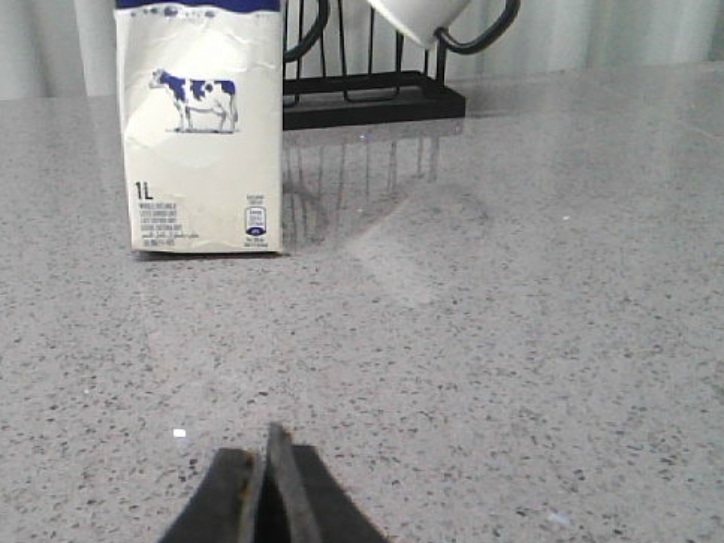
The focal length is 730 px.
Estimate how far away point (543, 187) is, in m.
0.430
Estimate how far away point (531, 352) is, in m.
0.271
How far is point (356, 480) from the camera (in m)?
0.213
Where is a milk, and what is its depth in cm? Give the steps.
Position in the image: (201, 66)
Endpoints: (121, 126), (280, 126)
Size in the image = 280 − 121 = 159 px
Real size ≈ 7.1 cm
Depth = focal length × real size / size in the image = 730 × 7.1 / 159 = 32.6 cm
